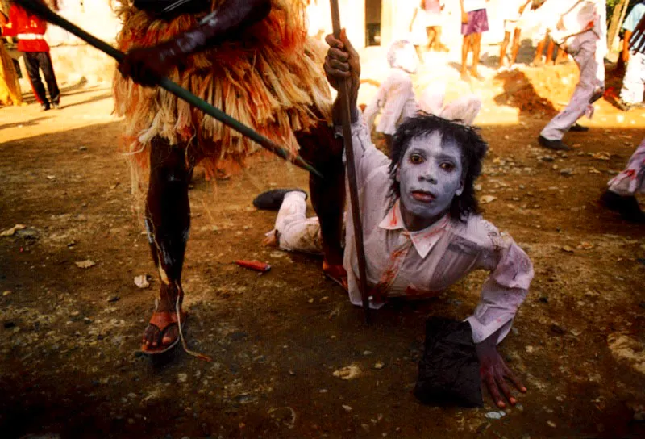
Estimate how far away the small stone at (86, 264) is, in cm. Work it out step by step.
Edges: (76, 266), (94, 262)
Actual span ≈ 11.8 cm
Apparent span = √((94 - 76)² + (266 - 262)²) = 18 px
Focal length ≈ 450 px
Depth = focal length × actual span / apparent span = 450 × 11.8 / 18 = 295.0 cm
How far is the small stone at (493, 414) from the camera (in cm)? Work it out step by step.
Edges: (484, 415), (505, 415)
Actual span ≈ 8.3 cm
Apparent span = 505 - 484 = 21 px
Depth = focal length × actual span / apparent span = 450 × 8.3 / 21 = 177.9 cm
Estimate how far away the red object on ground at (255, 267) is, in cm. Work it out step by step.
Edges: (236, 260), (270, 269)
Actual span ≈ 21.9 cm
Apparent span = √((270 - 236)² + (269 - 260)²) = 35 px
Depth = focal length × actual span / apparent span = 450 × 21.9 / 35 = 281.6 cm
